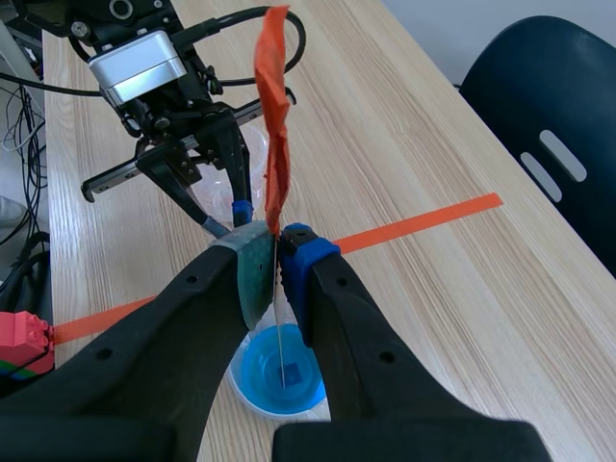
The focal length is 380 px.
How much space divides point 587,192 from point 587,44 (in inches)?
8.87

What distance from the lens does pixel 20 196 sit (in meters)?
1.209

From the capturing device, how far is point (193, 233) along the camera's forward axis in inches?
17.56

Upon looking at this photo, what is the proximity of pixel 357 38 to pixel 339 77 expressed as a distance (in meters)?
0.115

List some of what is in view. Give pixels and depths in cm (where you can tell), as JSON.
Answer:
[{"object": "blue solution", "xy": [278, 375], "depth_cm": 34.3}, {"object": "orange strip", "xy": [272, 115]}, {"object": "plate", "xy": [278, 333]}, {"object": "red block", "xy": [24, 337], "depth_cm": 33.2}]

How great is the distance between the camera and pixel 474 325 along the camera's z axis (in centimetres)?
40.4

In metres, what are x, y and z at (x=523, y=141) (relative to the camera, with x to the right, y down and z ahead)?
(0.378, -0.159, 0.675)

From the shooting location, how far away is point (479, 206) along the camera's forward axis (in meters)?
0.484

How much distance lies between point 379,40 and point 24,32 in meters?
1.000

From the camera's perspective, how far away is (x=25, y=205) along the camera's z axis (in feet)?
3.944

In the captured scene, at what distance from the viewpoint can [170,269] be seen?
1.379 ft

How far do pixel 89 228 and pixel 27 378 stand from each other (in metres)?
0.168

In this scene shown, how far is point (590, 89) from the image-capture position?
567 millimetres

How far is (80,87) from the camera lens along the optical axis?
0.564 m

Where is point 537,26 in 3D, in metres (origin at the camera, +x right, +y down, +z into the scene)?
(0.363, -0.329, 0.603)

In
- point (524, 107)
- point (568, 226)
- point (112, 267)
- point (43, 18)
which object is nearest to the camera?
point (43, 18)

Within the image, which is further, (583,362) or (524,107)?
(524,107)

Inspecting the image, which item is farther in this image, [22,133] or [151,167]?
[22,133]
